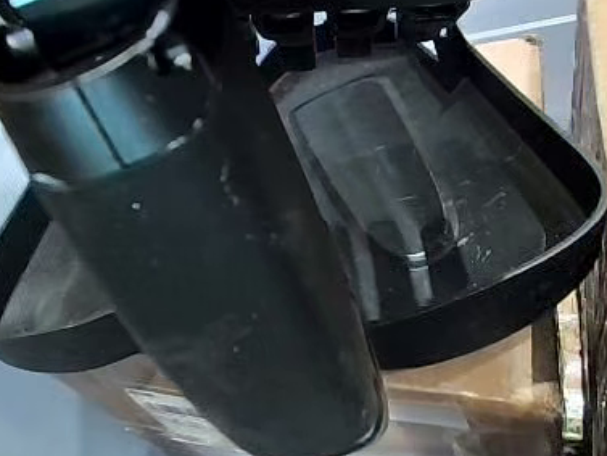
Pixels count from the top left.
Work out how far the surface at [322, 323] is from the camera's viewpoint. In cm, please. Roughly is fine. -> Looks like 8 centimeters.
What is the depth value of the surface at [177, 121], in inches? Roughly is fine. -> Close to 2 inches.
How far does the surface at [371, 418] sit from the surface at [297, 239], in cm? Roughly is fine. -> Estimated: 4 centimeters.
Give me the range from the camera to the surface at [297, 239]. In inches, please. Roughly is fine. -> Roughly 3 inches.
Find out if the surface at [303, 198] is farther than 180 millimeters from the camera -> no
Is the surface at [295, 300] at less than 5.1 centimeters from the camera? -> no
